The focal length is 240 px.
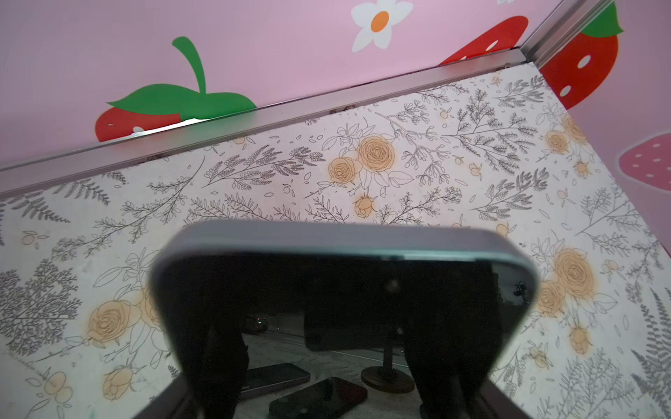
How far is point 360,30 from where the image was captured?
0.23 meters

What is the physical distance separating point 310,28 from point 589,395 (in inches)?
14.83

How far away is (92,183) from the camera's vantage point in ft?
0.66

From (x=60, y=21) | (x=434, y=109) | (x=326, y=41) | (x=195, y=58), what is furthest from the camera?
(x=434, y=109)

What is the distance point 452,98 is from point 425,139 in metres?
0.07

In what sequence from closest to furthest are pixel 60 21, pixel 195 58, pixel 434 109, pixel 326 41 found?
pixel 60 21 → pixel 195 58 → pixel 326 41 → pixel 434 109

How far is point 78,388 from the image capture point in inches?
6.29

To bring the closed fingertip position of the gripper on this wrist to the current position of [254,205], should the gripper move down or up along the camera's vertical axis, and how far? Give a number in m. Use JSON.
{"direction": "up", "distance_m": 0.049}

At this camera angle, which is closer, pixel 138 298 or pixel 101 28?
pixel 101 28

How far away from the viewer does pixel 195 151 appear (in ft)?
0.72

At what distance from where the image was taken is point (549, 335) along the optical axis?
0.681ft

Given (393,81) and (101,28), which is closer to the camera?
(101,28)

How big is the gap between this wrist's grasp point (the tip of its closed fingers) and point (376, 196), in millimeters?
152

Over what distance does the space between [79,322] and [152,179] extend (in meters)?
0.11

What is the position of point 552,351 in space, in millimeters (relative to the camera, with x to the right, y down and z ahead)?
(192, 120, 204)

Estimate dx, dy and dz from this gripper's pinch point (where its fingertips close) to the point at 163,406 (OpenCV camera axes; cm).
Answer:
(-4.1, -0.3, -3.6)

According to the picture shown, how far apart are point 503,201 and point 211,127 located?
30.7 cm

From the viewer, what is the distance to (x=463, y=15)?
256 millimetres

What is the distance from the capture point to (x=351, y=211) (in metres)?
0.22

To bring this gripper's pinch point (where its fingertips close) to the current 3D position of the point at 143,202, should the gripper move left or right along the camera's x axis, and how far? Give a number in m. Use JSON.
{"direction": "left", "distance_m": 0.159}

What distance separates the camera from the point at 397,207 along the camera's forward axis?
0.744 feet

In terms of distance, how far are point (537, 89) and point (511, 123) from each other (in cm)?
7.3

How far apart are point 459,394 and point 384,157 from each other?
201 mm

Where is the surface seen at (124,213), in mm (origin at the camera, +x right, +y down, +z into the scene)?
(-172, 8, 196)

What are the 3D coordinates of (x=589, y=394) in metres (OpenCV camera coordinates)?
(0.217, 0.150, 0.197)

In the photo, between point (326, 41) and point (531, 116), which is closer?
point (326, 41)

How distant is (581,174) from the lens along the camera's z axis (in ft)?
0.87
